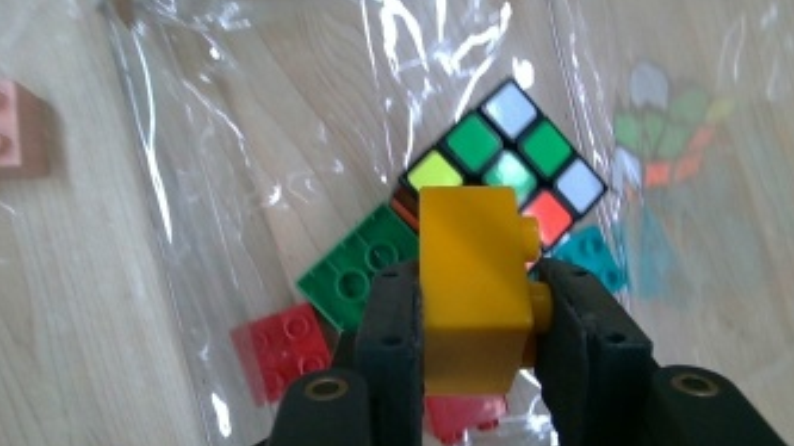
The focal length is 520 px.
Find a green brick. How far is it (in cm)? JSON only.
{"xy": [377, 246], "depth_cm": 20.7}
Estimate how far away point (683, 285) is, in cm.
26.3
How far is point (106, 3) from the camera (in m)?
0.21
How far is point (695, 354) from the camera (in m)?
0.26
